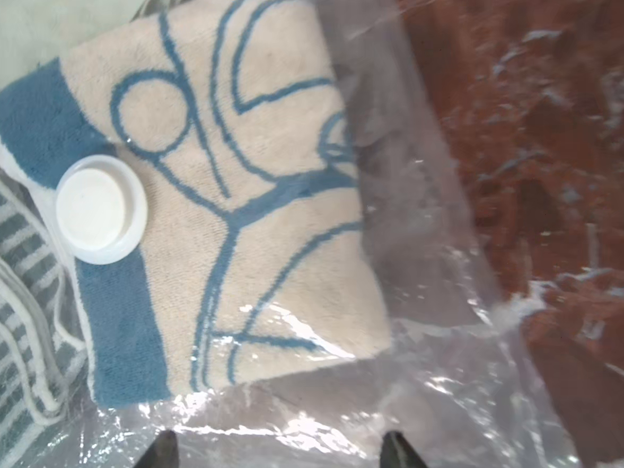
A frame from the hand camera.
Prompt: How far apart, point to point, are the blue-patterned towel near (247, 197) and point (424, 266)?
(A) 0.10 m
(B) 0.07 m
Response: A

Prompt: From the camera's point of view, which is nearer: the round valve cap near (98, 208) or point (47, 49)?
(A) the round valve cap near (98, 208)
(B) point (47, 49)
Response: A

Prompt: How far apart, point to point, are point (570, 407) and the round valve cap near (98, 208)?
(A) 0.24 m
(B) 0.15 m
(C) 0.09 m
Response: A

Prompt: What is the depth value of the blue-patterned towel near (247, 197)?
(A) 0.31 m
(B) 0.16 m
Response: B

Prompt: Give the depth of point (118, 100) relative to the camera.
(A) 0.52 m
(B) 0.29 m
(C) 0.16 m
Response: C

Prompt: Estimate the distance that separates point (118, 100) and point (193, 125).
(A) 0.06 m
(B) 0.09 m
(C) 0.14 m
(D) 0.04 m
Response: D

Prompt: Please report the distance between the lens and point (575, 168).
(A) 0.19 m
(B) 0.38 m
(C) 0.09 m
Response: A

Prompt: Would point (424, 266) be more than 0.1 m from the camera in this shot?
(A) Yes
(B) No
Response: A

